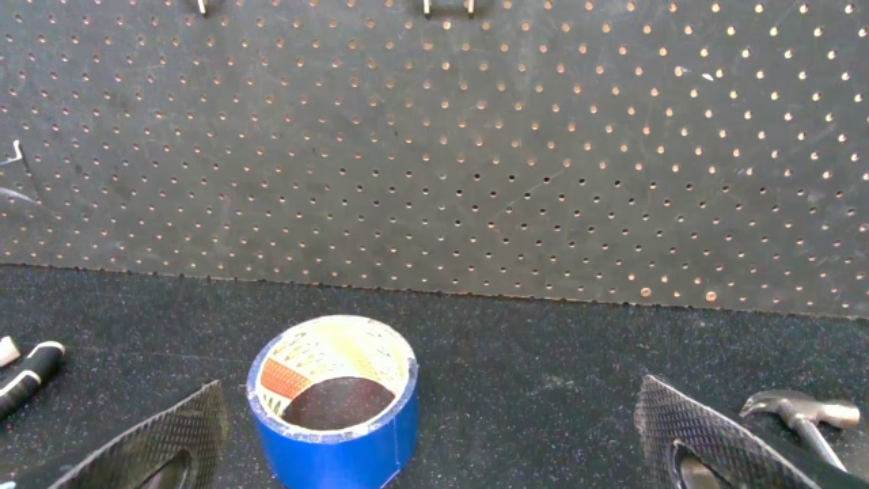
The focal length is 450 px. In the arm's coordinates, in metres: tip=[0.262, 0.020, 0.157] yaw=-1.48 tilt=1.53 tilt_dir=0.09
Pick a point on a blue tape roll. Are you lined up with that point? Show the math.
Blue tape roll: pixel (355, 457)
Where the gripper would land if lowered straight down: below the image
Offset right in the image ≈ -0.038 m
Offset up in the image ≈ 0.066 m
Image right, in the arm's axes = (cos(yaw), sin(yaw)) = (cos(-1.48), sin(-1.48)) = (0.091, -0.996)
Image up, in the arm's axes = (-sin(yaw), cos(yaw)) = (0.996, 0.091)
Move = offset right × image right + offset up × image up = -0.038 × (0.091, -0.996) + 0.066 × (0.996, 0.091) = (0.062, 0.044) m
Goal = tip + move = (0.262, 0.020) + (0.062, 0.044) = (0.324, 0.064) m
Length of the move = √(0.062² + 0.044²) = 0.076 m
Lined up (within 0.02 m)? 0.076 ≥ 0.02, so no
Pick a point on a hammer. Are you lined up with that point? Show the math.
Hammer: pixel (797, 408)
Where the gripper would land if lowered straight down: below the image
Offset right in the image ≈ 0.220 m
Offset up in the image ≈ 0.114 m
Image right, in the arm's axes = (cos(yaw), sin(yaw)) = (cos(-1.48), sin(-1.48)) = (0.091, -0.996)
Image up, in the arm's axes = (-sin(yaw), cos(yaw)) = (0.996, 0.091)
Move = offset right × image right + offset up × image up = 0.220 × (0.091, -0.996) + 0.114 × (0.996, 0.091) = (0.134, -0.209) m
Goal = tip + move = (0.262, 0.020) + (0.134, -0.209) = (0.396, -0.189) m
Length of the move = √(0.134² + (-0.209)²) = 0.248 m
Lined up (within 0.02 m)? 0.248 ≥ 0.02, so no
